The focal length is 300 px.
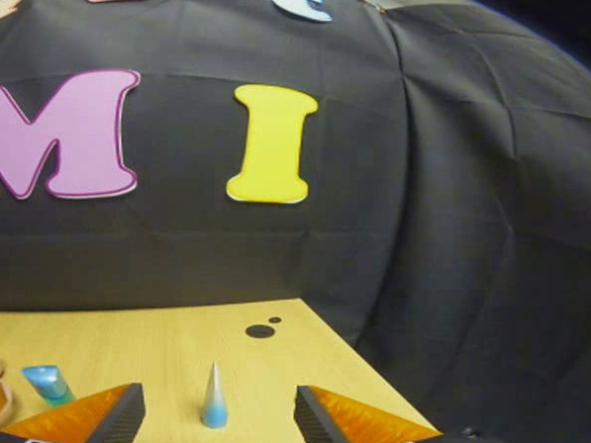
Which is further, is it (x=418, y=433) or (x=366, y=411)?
(x=366, y=411)

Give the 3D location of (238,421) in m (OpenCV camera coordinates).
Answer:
(-0.054, 0.264, 0.273)

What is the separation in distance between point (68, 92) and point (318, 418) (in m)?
0.55

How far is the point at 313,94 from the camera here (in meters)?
0.54

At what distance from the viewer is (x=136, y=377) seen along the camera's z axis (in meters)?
0.32

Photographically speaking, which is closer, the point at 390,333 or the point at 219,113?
the point at 219,113

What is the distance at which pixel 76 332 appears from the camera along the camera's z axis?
397mm

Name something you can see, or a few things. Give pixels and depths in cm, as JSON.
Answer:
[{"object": "tube", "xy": [213, 399], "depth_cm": 25.6}, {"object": "bottle", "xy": [47, 383], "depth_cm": 15.8}]

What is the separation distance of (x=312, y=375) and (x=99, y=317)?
42.5cm

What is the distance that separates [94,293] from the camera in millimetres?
468

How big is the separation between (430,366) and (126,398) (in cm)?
79.7

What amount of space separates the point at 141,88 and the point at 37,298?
1.653ft

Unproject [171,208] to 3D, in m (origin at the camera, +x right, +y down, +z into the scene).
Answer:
(-0.209, -0.032, 0.489)

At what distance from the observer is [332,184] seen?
620 mm

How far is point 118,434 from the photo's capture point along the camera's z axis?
68mm

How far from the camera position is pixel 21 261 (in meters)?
0.37

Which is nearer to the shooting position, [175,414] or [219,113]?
[175,414]

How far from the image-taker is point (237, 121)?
0.49 meters
